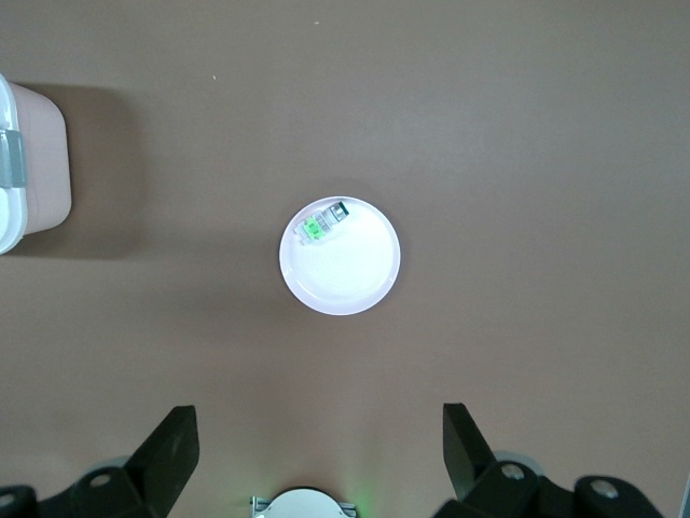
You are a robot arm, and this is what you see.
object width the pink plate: 186 mm
